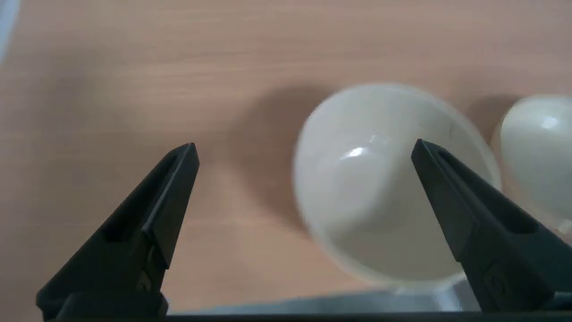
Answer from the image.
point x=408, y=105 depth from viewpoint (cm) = 22.9
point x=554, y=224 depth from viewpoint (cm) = 24.5
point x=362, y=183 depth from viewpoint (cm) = 25.2
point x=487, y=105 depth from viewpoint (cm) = 30.9
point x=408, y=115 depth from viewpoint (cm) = 23.4
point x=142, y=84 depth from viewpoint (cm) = 27.7
